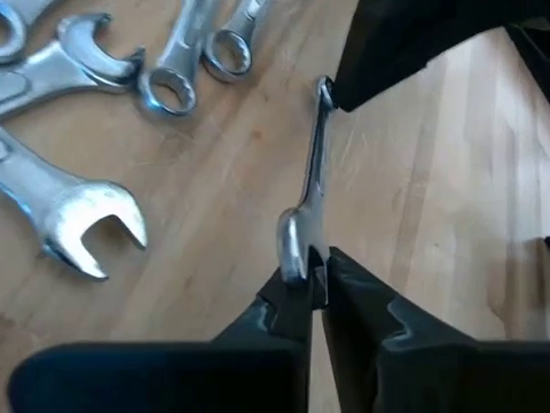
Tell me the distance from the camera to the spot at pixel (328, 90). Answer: ~160 millimeters
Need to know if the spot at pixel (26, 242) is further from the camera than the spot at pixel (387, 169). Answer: no
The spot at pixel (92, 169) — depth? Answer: ~92 millimeters
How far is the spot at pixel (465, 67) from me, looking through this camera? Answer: ~271 millimeters
